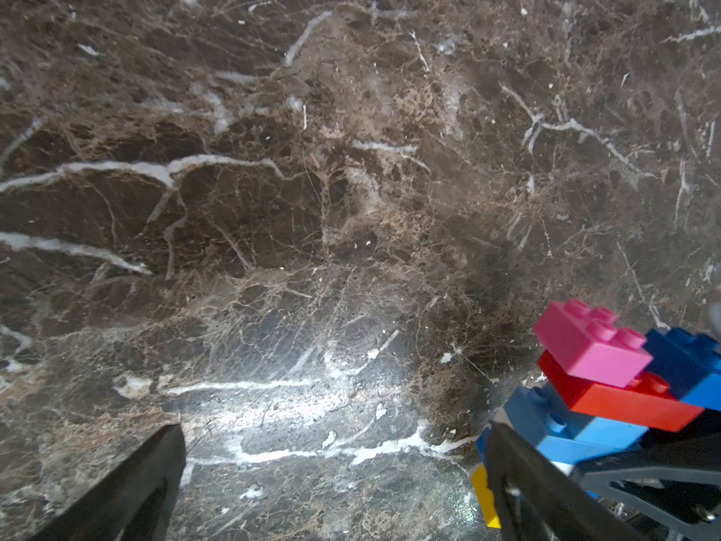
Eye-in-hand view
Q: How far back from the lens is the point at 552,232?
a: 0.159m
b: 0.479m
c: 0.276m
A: c
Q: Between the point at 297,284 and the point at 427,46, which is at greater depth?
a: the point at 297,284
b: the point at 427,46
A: b
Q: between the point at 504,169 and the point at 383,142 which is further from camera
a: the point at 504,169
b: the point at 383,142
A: a
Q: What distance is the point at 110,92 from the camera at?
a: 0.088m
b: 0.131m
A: b
